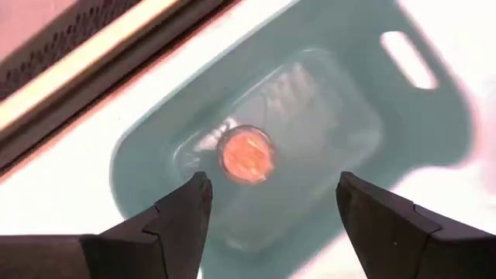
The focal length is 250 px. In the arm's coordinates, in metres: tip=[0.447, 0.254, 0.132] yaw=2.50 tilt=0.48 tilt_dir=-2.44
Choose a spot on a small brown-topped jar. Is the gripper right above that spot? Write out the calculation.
Small brown-topped jar: pixel (248, 154)
Where the gripper would land: (259, 181)
Error right in the picture ~ -0.007 m
Error up in the picture ~ 0.016 m
Picture right, in the arm's axes = (cos(yaw), sin(yaw)) = (cos(2.50), sin(2.50)) = (-0.801, 0.598)
Picture up, in the arm's axes = (-sin(yaw), cos(yaw)) = (-0.598, -0.801)
Move = error right * picture right + error up * picture up = -0.007 * (-0.801, 0.598) + 0.016 * (-0.598, -0.801) = (-0.004, -0.017) m
New position = tip + move = (0.447, 0.254) + (-0.004, -0.017) = (0.443, 0.237) m
Distance to move = sqrt((-0.004)**2 + (-0.017)**2) = 0.017 m
Lined up (within 0.02 m)? 0.017 < 0.02, so yes
